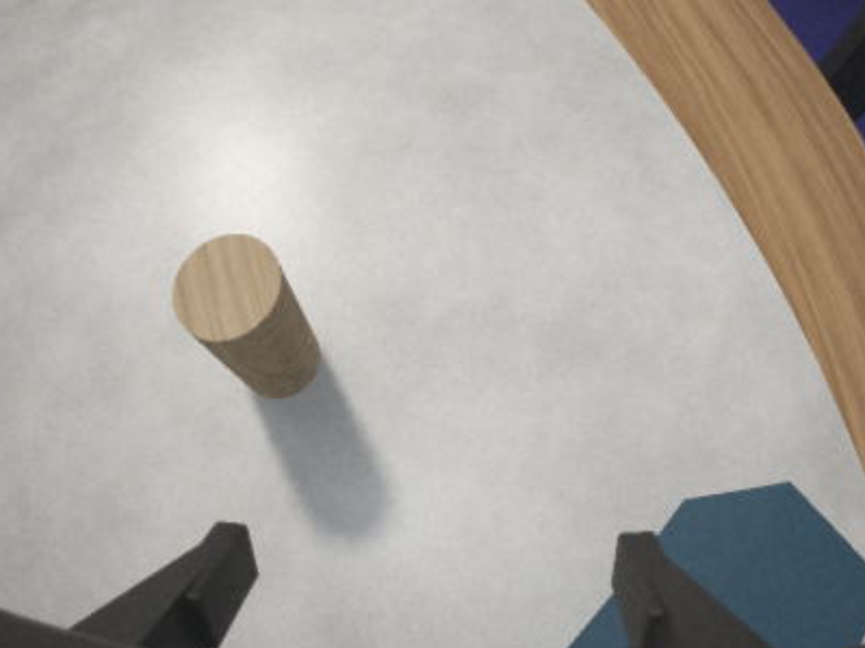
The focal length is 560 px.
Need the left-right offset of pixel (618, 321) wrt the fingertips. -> 5.3 centimeters right
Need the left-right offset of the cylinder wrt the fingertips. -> 3.9 centimeters left
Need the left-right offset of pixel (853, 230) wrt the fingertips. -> 17.2 centimeters right
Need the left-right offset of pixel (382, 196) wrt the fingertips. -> 2.4 centimeters left
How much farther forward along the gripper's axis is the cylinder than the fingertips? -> 2.5 centimeters
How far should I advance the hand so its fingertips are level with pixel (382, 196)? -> 10.4 centimeters
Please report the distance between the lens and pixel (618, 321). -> 17.4 centimeters
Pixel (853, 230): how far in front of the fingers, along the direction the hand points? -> 13.1 centimeters
